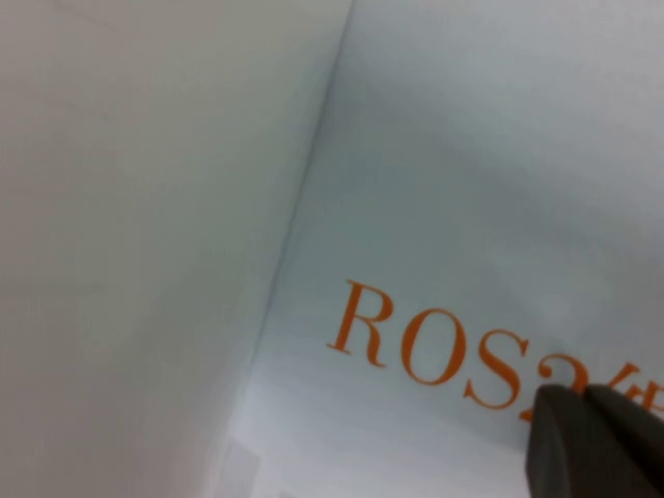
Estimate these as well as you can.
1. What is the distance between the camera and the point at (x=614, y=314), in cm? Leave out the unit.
13.0
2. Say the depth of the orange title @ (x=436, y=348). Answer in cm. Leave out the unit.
14.0
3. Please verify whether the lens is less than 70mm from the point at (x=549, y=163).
no
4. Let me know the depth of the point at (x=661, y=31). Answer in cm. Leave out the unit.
12.6
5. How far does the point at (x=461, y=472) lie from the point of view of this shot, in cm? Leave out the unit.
13.9
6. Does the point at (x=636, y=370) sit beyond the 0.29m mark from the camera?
no
